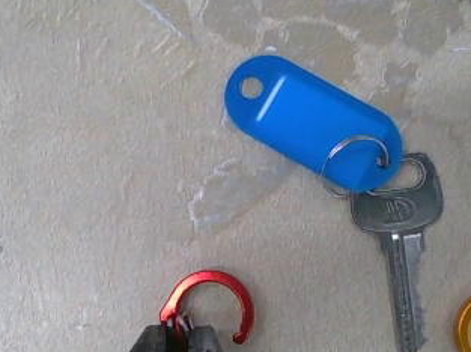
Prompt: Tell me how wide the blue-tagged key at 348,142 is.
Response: 22 mm.

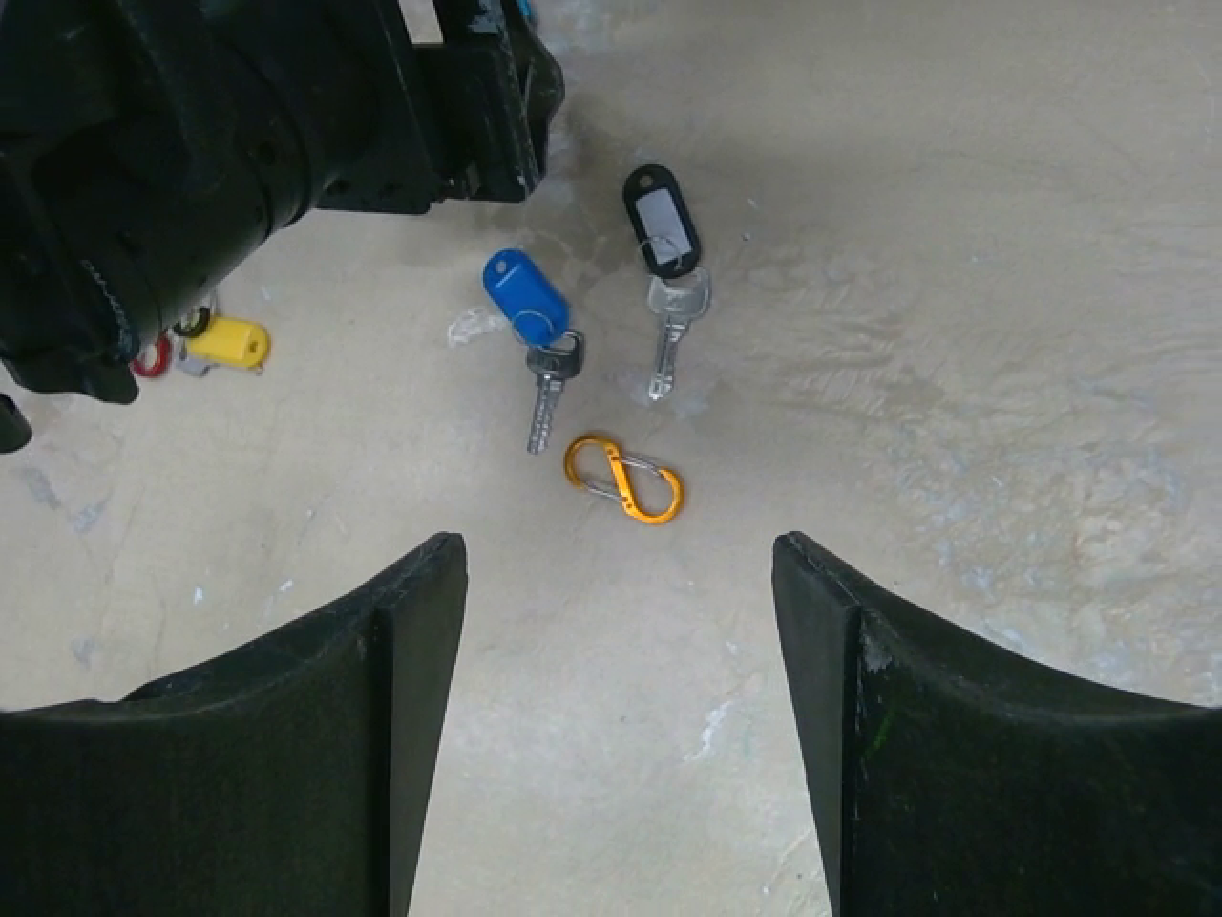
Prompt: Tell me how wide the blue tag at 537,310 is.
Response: 23 mm.

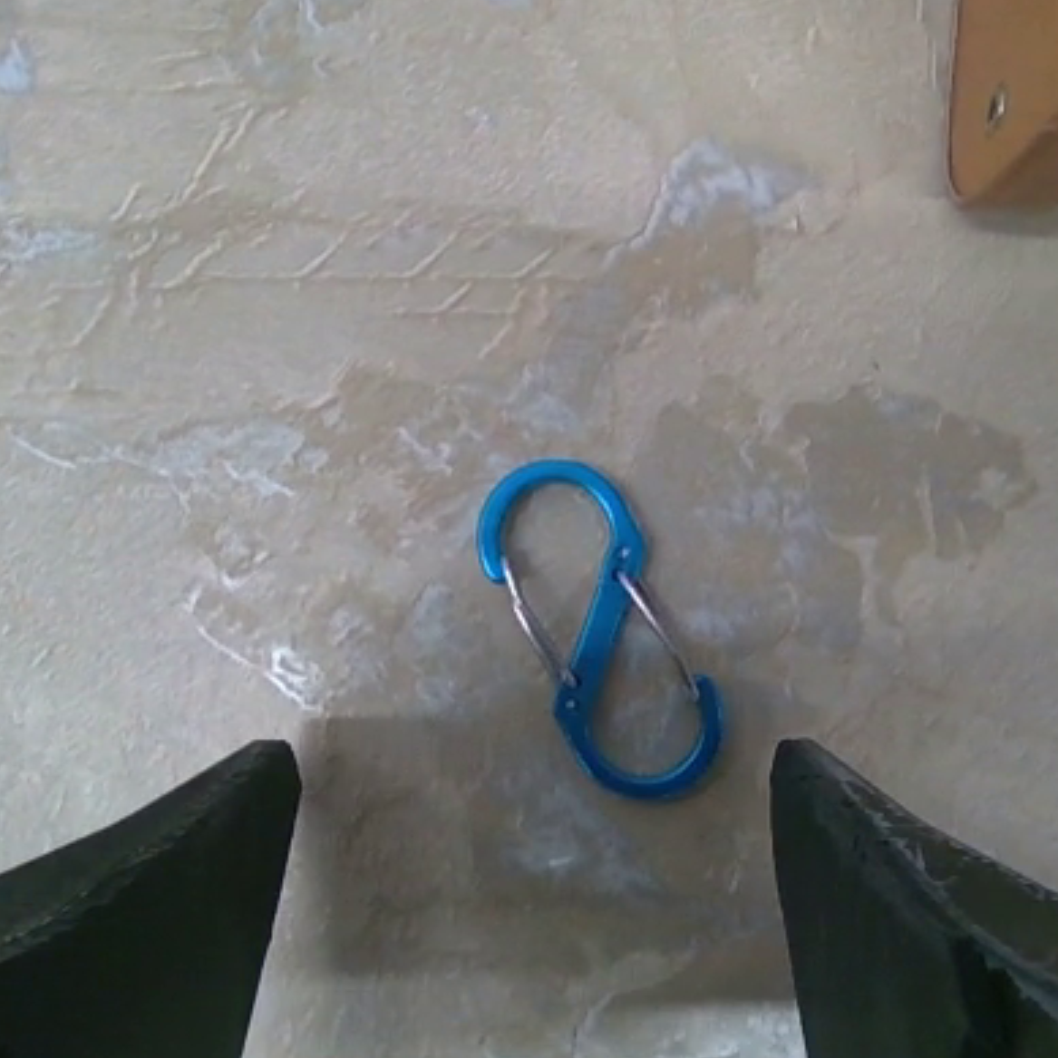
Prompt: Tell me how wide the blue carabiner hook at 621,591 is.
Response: 18 mm.

